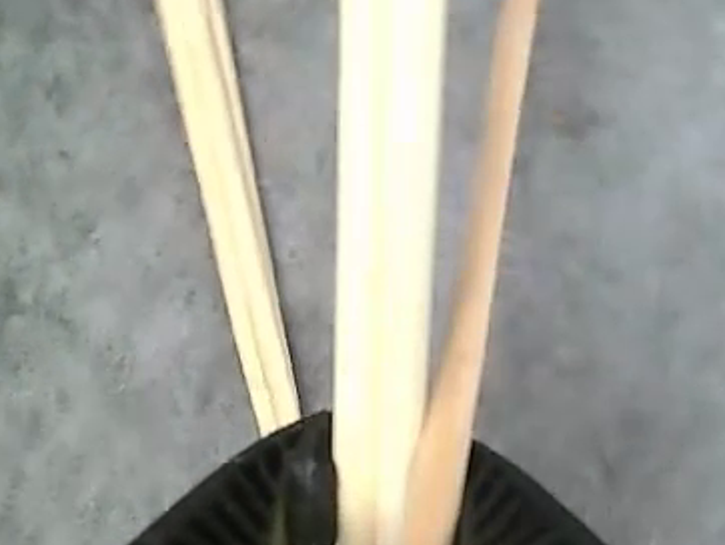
3D distance between the surface at <565, 221> and the surface at <243, 155>: 8.3cm.
distance camera to the surface at <15, 151>: 20.6cm.
camera range to the surface at <565, 221>: 23.0cm.
camera-to-surface at <243, 155> distance: 21.2cm.
the surface at <151, 379> camera depth: 22.4cm.
the surface at <289, 405> distance from lens: 22.8cm.
